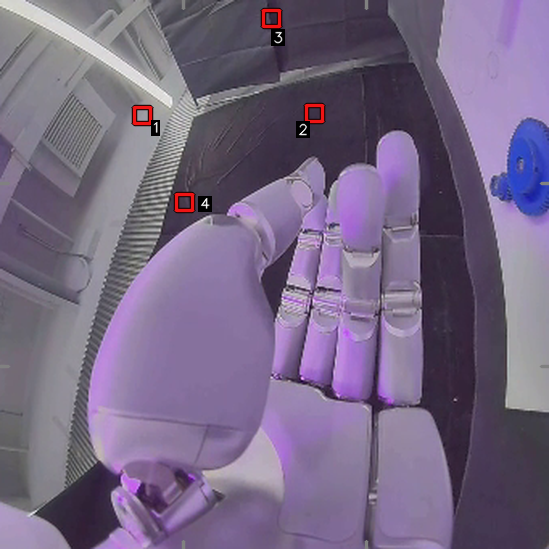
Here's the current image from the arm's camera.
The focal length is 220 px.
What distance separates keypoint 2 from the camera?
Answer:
911 mm.
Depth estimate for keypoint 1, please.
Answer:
1707 mm.
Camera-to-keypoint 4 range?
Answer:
1035 mm.
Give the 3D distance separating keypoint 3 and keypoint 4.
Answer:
900 mm.
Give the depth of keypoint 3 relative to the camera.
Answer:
807 mm.
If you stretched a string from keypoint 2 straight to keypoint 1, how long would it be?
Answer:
1838 mm.
